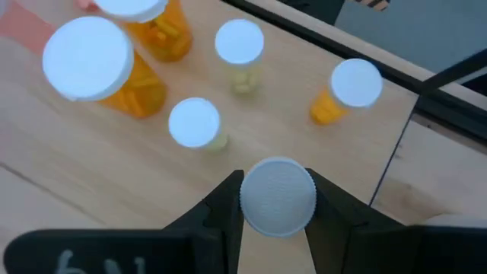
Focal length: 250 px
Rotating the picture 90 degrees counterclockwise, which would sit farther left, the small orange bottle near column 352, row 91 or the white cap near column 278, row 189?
the small orange bottle
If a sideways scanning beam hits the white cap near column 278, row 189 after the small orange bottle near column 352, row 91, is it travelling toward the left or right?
left
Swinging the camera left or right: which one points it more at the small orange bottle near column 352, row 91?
right
